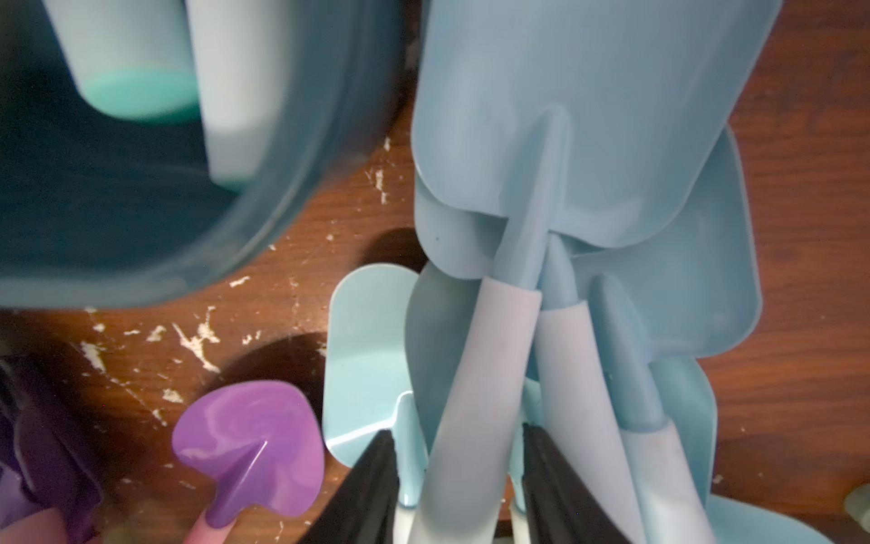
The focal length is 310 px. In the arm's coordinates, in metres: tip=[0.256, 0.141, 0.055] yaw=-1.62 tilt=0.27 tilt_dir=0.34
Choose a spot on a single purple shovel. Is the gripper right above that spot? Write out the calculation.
Single purple shovel: at (249, 438)
Going straight down, the gripper lands at: (460, 381)
Error right in the picture ≈ -0.105 m
Error up in the picture ≈ -0.039 m
Picture right, in the arm's axes = (cos(yaw), sin(yaw)) = (cos(-1.62), sin(-1.62)) = (-0.049, -0.999)
Picture up, in the arm's axes = (-sin(yaw), cos(yaw)) = (0.999, -0.049)
Move = error right * picture right + error up * picture up = -0.105 * (-0.049, -0.999) + (-0.039) * (0.999, -0.049) = (-0.034, 0.107) m
New position = tip + move = (0.256, 0.141) + (-0.034, 0.107) = (0.222, 0.248) m
Length of the move = sqrt((-0.034)^2 + 0.107^2) = 0.112 m
Lined up (within 0.02 m)? 0.112 >= 0.02, so no
